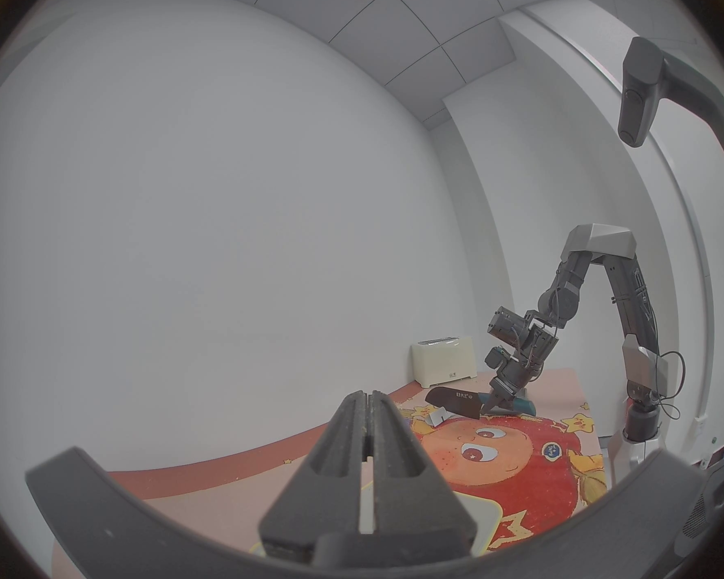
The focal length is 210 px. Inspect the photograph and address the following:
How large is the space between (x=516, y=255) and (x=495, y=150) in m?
0.79

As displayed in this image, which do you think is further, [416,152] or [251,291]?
[416,152]

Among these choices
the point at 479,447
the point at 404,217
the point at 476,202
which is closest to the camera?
the point at 479,447

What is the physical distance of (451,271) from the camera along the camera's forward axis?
4.211 feet

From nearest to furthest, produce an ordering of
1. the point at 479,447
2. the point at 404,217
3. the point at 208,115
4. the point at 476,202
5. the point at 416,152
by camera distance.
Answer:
1. the point at 479,447
2. the point at 208,115
3. the point at 404,217
4. the point at 416,152
5. the point at 476,202

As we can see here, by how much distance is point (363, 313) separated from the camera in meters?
0.70

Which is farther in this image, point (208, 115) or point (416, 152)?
point (416, 152)

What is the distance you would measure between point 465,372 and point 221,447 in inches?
31.27

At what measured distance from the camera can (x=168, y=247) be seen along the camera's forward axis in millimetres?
350

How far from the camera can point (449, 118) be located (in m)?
1.65

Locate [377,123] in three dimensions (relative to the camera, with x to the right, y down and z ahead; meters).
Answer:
(0.090, -0.990, 1.068)

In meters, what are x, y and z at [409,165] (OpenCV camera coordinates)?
(0.299, -0.786, 1.210)

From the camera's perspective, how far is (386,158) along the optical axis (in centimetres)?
103.6

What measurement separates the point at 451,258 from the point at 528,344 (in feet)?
3.58

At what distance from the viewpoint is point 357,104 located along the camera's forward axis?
3.218ft

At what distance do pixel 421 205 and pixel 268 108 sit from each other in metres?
0.93

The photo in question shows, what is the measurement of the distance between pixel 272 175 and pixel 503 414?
88.5 cm

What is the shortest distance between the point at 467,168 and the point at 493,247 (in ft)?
2.40

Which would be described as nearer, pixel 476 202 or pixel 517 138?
pixel 517 138

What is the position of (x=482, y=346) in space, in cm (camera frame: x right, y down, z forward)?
(92.9, 43.7, 147.4)

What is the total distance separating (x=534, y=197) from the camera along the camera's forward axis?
108.0 centimetres

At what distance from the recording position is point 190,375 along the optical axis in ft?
1.10

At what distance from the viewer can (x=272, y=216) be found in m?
0.54
